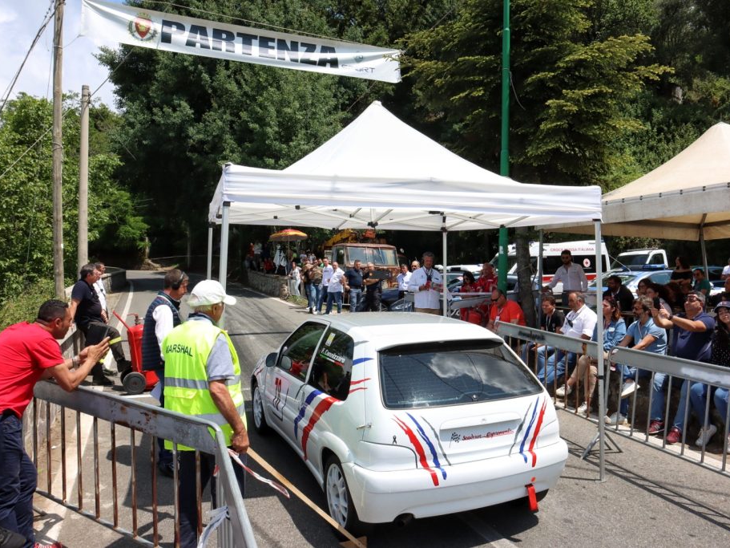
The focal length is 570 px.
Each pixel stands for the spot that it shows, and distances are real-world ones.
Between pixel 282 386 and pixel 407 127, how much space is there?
14.9 ft

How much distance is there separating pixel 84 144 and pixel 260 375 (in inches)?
440

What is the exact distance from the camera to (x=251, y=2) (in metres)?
28.1

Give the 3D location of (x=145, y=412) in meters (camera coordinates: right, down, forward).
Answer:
(-1.39, 0.88, 3.63)

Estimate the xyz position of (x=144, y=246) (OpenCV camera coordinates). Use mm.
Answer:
(-20815, -2568, 54225)

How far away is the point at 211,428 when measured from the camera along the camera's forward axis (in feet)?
10.9

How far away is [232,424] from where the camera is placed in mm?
3639

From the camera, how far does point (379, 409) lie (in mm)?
3933

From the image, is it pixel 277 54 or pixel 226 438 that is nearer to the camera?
pixel 226 438

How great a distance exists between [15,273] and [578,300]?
59.2 feet

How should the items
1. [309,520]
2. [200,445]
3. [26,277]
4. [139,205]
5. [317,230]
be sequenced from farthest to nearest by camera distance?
[139,205]
[317,230]
[26,277]
[309,520]
[200,445]

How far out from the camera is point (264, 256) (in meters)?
30.5

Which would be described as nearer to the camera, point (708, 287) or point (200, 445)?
point (200, 445)

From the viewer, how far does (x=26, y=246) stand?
18789 mm

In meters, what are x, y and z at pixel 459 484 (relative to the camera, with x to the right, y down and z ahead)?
(0.64, 1.42, 3.87)

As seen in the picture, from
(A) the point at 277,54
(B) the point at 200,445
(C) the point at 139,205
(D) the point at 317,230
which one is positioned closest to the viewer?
(B) the point at 200,445

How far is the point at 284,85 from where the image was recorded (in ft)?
82.1

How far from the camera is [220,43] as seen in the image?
11.3 m

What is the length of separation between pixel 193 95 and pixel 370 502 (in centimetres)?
2812

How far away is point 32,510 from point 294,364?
2.34 meters

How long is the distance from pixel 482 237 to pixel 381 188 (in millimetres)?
29695

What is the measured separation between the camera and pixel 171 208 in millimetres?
33119

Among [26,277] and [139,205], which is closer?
[26,277]
